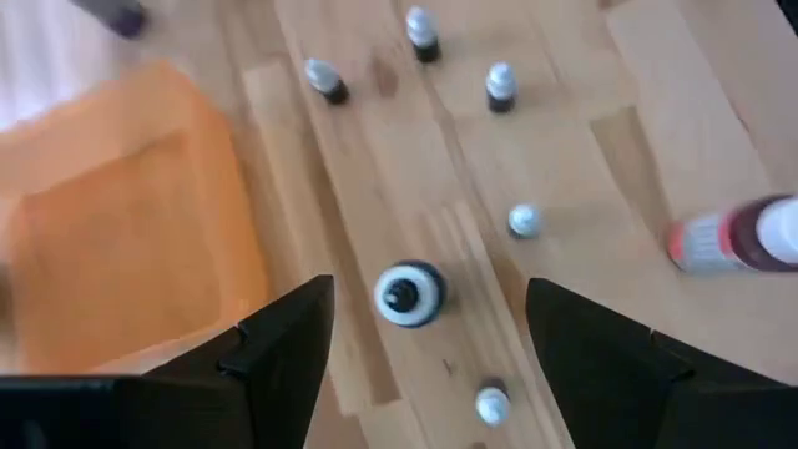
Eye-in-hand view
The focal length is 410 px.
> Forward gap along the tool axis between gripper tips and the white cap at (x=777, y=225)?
5.9 cm.
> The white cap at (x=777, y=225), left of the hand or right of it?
Right.
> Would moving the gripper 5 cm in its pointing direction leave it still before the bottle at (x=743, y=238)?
Yes.
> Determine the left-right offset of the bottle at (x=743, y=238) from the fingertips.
Right by 14.4 cm.
